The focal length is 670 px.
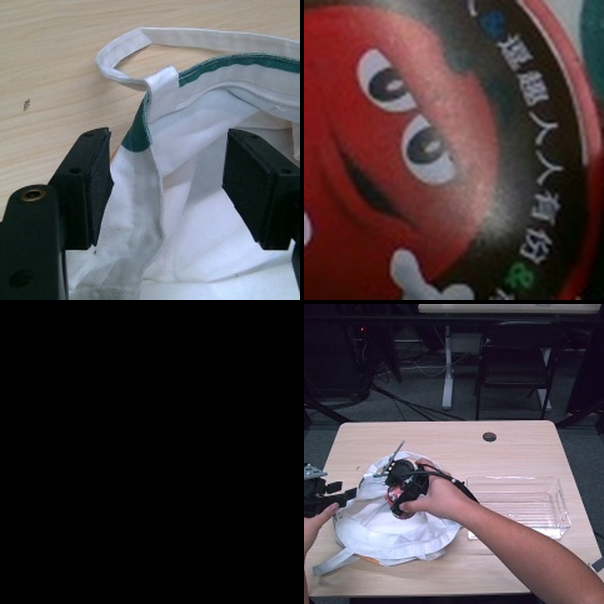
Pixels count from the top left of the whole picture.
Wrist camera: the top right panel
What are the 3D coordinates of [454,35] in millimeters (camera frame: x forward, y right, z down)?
(72, 0, -12)

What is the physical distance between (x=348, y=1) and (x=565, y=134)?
0.027 meters

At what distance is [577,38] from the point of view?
18.6cm

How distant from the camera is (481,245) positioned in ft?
0.245

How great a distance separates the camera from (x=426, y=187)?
0.236ft

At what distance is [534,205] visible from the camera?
0.076 metres

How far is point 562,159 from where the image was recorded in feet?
0.252

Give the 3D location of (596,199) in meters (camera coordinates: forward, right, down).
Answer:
(0.079, 0.014, 0.005)

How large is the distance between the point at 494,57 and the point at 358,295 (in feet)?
0.093

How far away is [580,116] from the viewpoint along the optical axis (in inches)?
3.05

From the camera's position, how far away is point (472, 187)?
0.242 ft

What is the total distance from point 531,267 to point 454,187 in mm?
12

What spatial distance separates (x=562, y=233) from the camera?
0.078 m

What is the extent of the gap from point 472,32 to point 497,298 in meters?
0.028

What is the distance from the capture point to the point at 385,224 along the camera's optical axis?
0.071 meters

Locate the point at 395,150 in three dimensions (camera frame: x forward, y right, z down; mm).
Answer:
(71, -6, 0)
